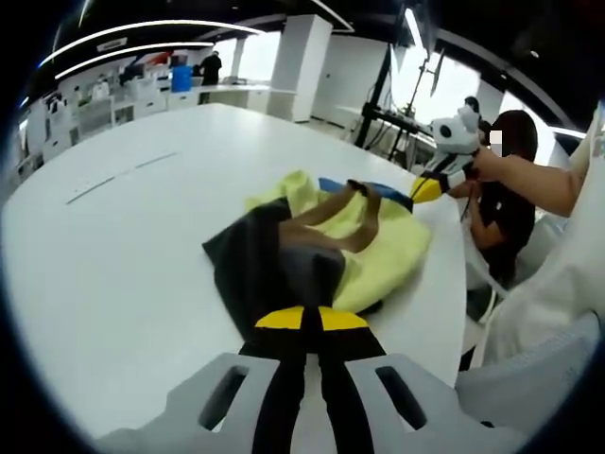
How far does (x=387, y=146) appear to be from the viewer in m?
1.987

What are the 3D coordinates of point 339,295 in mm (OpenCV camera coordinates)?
(21, 52, 136)

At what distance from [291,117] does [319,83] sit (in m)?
1.466

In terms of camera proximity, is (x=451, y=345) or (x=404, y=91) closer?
(x=451, y=345)

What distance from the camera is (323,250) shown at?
5.89 inches

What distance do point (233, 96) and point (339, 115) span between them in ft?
8.999

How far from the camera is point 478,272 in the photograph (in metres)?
0.563

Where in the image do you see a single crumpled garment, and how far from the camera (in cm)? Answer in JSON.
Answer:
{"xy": [378, 248], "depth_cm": 17.9}

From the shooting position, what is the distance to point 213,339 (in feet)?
0.390

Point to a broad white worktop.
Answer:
(114,235)

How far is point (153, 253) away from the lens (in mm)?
157

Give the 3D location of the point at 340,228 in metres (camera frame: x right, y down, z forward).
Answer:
(0.028, 0.005, 0.184)

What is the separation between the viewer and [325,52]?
3247mm

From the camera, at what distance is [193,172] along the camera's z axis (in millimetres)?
284

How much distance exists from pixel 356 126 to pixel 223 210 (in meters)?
2.060

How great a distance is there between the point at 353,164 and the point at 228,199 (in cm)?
31.0

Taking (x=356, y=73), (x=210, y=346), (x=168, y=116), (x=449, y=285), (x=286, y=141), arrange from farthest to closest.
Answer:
(x=356, y=73)
(x=168, y=116)
(x=286, y=141)
(x=449, y=285)
(x=210, y=346)

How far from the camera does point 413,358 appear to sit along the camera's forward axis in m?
0.133

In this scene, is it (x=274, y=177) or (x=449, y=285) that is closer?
(x=449, y=285)
